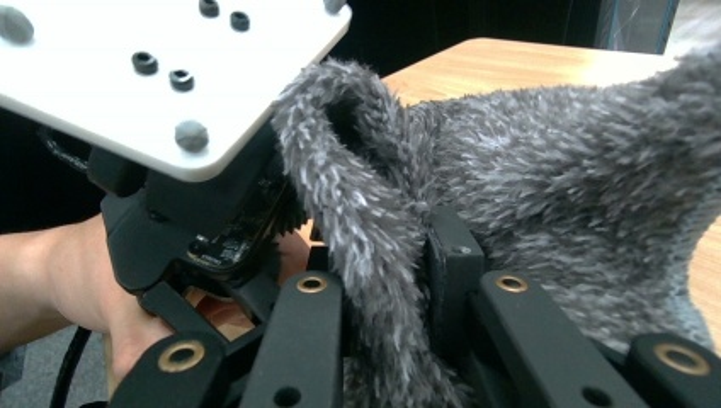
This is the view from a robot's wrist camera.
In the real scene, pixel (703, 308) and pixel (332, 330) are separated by 21.8 cm, point to point.
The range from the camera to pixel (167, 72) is 6.3 cm.
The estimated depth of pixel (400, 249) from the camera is 7.2 cm.
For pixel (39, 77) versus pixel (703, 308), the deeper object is pixel (703, 308).
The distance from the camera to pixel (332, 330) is 6.1 cm.
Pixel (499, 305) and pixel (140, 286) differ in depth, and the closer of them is pixel (499, 305).
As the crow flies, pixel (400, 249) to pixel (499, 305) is 2.0 cm.
